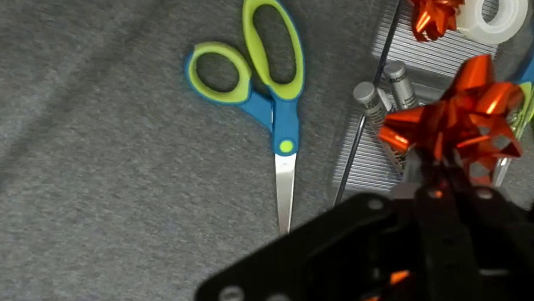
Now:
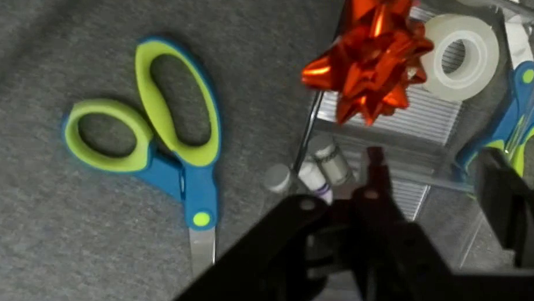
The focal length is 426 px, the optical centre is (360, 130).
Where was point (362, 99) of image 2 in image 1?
[425, 33]
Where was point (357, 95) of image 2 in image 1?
[422, 30]
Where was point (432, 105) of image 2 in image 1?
[474, 48]
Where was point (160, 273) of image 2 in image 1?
[249, 196]
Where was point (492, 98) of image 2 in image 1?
[521, 47]
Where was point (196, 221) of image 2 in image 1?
[281, 148]
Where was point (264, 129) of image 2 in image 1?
[336, 71]
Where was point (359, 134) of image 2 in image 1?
[412, 76]
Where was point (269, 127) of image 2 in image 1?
[340, 69]
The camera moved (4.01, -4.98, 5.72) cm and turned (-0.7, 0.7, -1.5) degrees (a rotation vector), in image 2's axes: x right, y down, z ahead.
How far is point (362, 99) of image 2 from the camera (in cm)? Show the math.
Same point in image 1: (425, 33)
Lens distortion: small
Corrected for the turn = (425, 33) rotated by (0.7, -0.7, 1.5) degrees = (422, 29)
Disparity in y = 29 - 99 = -70 px
Pixels from centre = 29 - 130 = -101 px
Depth = (focal length * move down - pixels from centre * move ahead) / disparity = (426 * (-4.98) - (-101) * 5.72) / (-70) = (-2121.48 - (-577.72)) / (-70) = -1543.76 / (-70) = 22.1 cm
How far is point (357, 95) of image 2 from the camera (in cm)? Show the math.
Same point in image 1: (422, 30)
Lens distortion: small
Corrected for the turn = (422, 30) rotated by (0.7, -0.7, 1.5) degrees = (420, 26)
Disparity in y = 26 - 95 = -69 px
Pixels from centre = 26 - 130 = -104 px
Depth = (focal length * move down - pixels from centre * move ahead) / disparity = (426 * (-4.98) - (-104) * 5.72) / (-69) = (-2121.48 - (-594.88)) / (-69) = -1526.6 / (-69) = 22.1 cm
